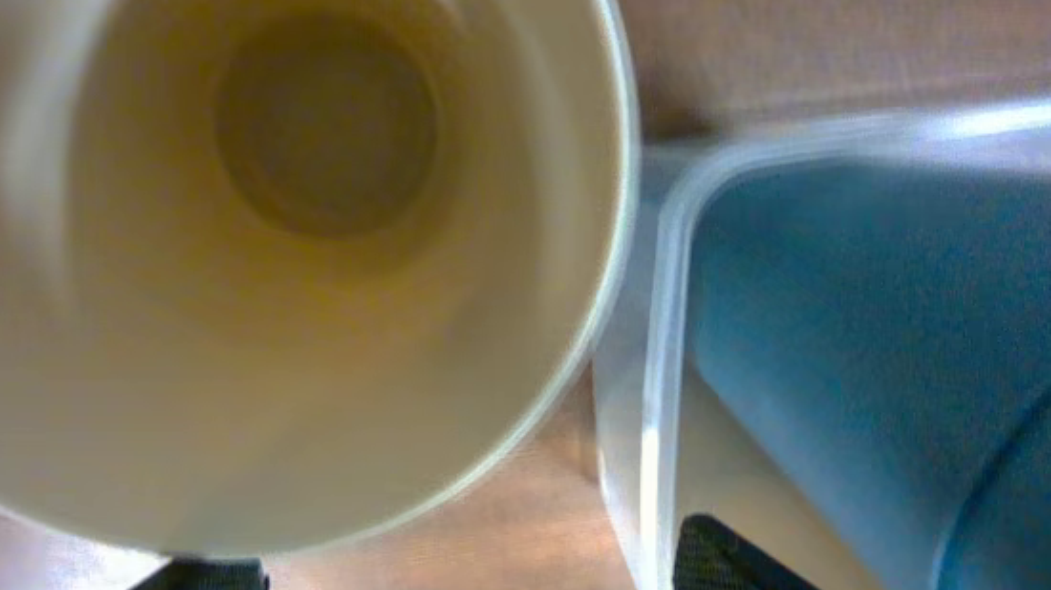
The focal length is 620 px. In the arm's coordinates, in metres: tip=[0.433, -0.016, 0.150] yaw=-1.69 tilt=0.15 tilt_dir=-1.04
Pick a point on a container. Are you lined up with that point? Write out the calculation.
Container: pixel (1029, 130)
Going straight down, the gripper lands at: (426, 269)
Error right in the picture ≈ 0.250 m
Error up in the picture ≈ 0.054 m
Picture right, in the arm's axes = (cos(yaw), sin(yaw)) = (cos(-1.69), sin(-1.69)) = (-0.119, -0.993)
Picture up, in the arm's axes = (-sin(yaw), cos(yaw)) = (0.993, -0.119)
Move = error right · picture right + error up · picture up = 0.250 · (-0.119, -0.993) + 0.054 · (0.993, -0.119) = (0.024, -0.255) m
Target = tip + move = (0.433, -0.016) + (0.024, -0.255) = (0.457, -0.271) m
Length of the move = √(0.024² + (-0.255)²) = 0.256 m
Lined up (within 0.02 m)? 0.256 ≥ 0.02, so no
